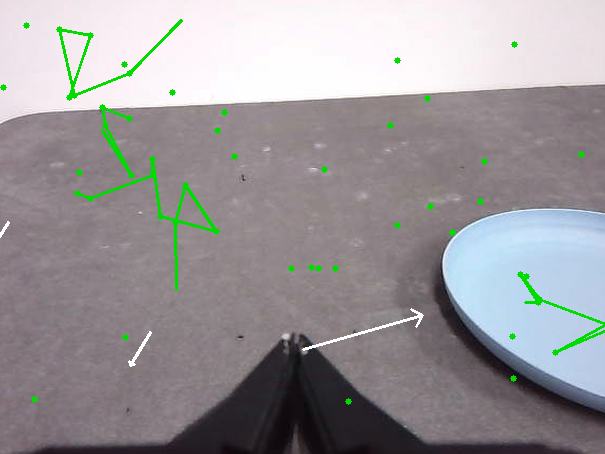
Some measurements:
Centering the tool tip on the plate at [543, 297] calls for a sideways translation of 16.8cm right.
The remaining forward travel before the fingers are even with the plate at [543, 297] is 18.3cm.
